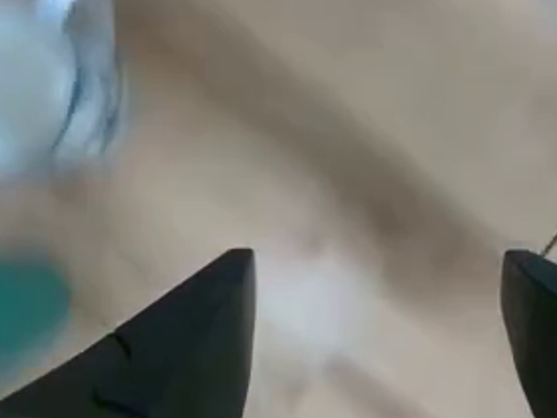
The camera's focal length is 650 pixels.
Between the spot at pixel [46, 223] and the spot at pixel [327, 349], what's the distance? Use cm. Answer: about 19.4 centimetres
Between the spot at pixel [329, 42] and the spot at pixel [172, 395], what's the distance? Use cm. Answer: about 30.9 centimetres
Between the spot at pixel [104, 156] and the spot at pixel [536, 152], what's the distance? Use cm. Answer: about 26.1 centimetres
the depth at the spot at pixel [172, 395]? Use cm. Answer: about 6.4 centimetres
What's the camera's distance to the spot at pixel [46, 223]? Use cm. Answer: about 42.7 centimetres
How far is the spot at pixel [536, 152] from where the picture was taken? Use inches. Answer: about 13.1 inches
